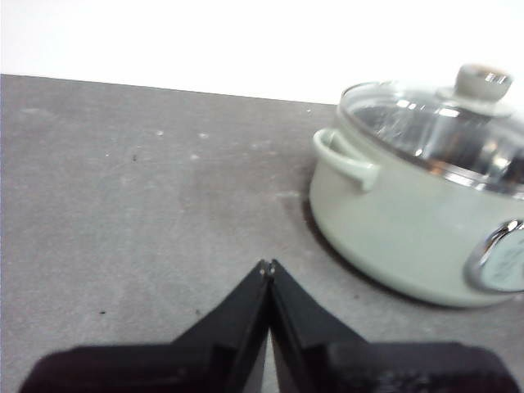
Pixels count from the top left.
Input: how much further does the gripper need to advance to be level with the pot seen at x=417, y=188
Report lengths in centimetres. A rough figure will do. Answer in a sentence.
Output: Along the tool axis, the pot sits beyond the tool tip by 16 centimetres.
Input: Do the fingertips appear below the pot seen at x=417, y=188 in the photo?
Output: Yep.
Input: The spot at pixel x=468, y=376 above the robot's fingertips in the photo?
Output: Nope.
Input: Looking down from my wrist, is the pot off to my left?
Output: Nope
